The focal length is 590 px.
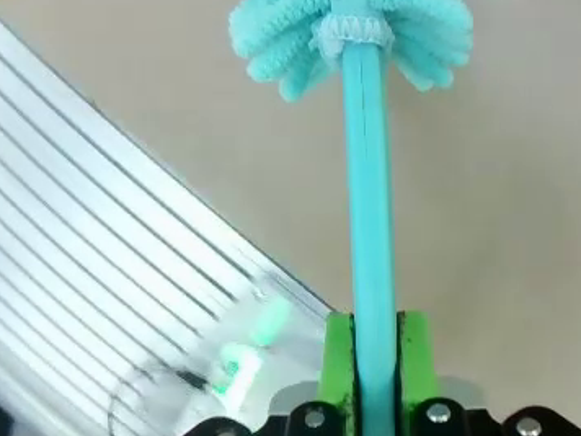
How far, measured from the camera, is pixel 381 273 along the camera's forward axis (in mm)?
125

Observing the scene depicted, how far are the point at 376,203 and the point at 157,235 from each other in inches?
17.58

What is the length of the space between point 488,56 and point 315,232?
0.492 feet

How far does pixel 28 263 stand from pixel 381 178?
55.7 cm

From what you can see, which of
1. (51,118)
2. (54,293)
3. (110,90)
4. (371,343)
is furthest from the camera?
(54,293)

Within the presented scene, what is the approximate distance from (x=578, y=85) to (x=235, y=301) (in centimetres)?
36.1

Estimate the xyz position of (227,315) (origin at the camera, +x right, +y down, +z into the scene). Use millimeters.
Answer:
(-60, 93, 550)

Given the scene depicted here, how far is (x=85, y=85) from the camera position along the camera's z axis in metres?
0.358

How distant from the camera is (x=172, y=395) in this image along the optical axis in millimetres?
603

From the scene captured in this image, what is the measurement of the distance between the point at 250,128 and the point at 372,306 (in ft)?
0.786

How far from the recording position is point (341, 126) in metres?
0.339

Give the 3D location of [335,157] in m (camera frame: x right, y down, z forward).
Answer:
(0.026, -0.036, 0.346)

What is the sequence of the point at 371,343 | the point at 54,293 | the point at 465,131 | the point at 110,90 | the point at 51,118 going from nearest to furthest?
the point at 371,343 → the point at 465,131 → the point at 110,90 → the point at 51,118 → the point at 54,293

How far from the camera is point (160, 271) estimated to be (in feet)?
1.837

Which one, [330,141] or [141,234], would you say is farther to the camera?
[141,234]

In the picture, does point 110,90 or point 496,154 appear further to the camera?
point 110,90

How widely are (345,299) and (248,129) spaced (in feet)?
0.415

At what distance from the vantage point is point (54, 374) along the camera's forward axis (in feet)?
2.098

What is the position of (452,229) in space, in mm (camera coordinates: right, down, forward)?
(99, 8, 350)

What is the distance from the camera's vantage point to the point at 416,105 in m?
0.326

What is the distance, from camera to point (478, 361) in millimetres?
382

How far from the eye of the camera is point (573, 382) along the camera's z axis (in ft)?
1.234

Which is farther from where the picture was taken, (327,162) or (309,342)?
(309,342)
